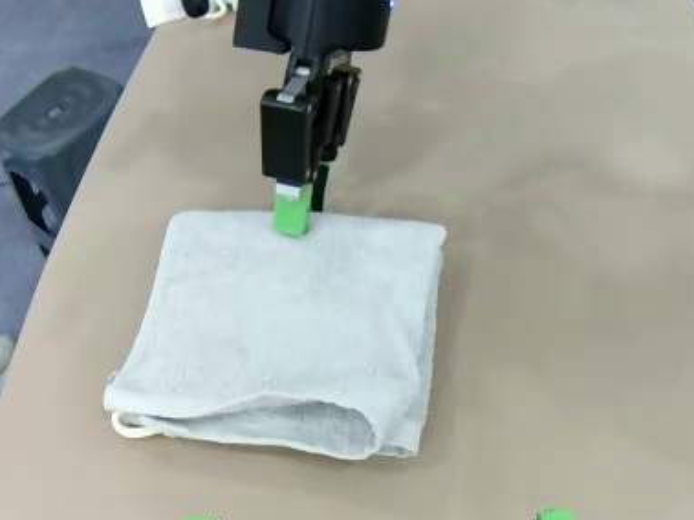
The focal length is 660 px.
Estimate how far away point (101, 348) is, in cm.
43.0
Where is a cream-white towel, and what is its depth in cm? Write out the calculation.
Pixel: (286, 328)
Edges: (146, 317), (432, 345)
Size in pixels = √((432 − 146)² + (345 − 317)²) = 287 px
Physical size ≈ 19.5 cm
Distance from the camera = focal length × physical size ÷ size in pixels = 660 × 19.5 ÷ 287 = 44.8 cm
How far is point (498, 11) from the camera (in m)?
0.606
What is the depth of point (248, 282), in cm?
44.4
